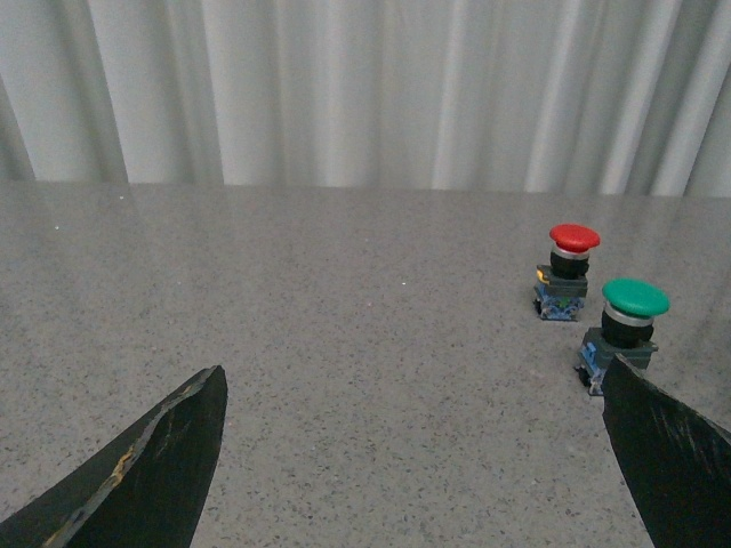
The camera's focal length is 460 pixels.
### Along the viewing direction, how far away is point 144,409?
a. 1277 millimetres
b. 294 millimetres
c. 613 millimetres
b

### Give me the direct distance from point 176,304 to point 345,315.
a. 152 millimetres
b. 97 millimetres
a

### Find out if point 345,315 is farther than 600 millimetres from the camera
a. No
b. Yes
a

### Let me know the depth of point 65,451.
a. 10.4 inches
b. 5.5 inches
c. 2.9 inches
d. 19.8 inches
a

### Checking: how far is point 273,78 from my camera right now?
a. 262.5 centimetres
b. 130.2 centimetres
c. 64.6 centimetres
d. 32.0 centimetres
c

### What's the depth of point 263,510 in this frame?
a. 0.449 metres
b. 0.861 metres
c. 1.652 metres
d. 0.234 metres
d

